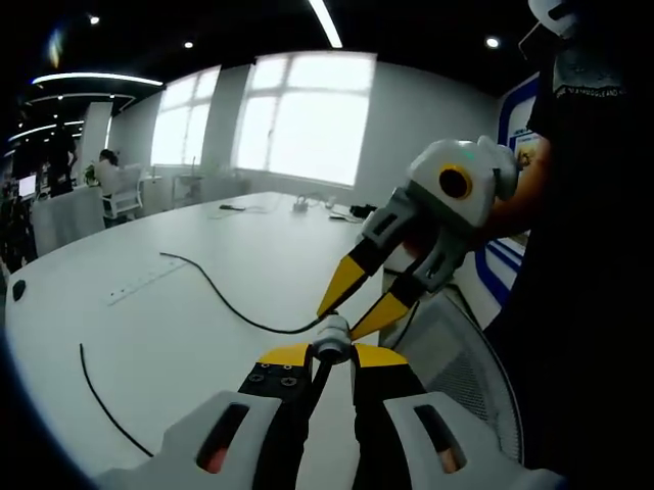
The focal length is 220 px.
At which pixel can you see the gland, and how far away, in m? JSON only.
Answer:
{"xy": [329, 335], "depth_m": 0.111}

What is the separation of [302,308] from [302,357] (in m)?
0.417

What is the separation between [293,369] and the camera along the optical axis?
81 millimetres

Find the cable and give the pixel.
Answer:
(220, 296)

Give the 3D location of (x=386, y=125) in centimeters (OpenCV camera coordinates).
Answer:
(65.1, -140.8, 214.8)

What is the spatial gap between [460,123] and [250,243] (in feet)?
8.365

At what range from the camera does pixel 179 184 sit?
2.725 m

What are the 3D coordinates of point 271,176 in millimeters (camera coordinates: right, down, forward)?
(-786, -956, 2718)

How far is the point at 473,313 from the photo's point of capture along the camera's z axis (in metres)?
1.903

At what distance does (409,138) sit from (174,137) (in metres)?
4.052

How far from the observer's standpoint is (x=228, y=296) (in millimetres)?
474

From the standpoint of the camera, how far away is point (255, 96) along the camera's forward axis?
2464 millimetres

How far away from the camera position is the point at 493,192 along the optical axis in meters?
0.122

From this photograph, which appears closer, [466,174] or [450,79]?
[466,174]

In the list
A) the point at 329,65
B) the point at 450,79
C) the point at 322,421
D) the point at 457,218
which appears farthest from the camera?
the point at 329,65

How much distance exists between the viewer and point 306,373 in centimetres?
7.9

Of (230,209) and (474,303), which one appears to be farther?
(474,303)

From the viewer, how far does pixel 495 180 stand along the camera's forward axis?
4.69 inches

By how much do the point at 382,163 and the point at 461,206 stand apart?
7.876 ft
